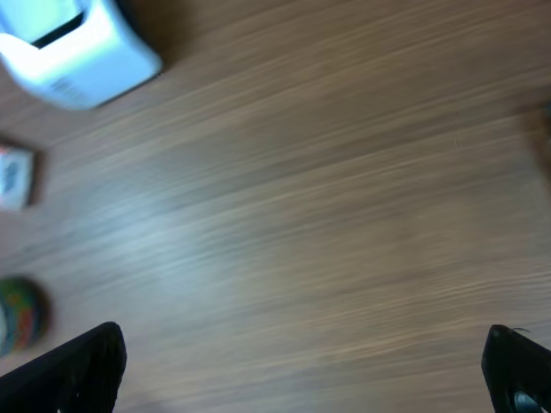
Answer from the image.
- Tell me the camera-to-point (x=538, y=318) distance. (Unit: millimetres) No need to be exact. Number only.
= 252
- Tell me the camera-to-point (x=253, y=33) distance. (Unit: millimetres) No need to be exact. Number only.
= 301
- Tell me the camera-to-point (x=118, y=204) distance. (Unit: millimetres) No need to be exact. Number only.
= 336
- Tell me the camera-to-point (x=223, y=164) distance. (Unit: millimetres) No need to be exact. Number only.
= 310
